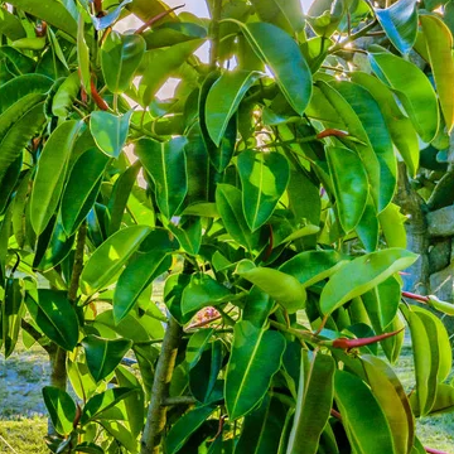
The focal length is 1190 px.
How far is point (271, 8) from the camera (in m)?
2.302
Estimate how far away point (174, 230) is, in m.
2.196
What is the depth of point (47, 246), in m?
2.279
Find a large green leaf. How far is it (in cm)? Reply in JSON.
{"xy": [309, 411], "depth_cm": 209.0}
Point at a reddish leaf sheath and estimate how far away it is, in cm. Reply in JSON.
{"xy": [362, 342], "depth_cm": 209.6}
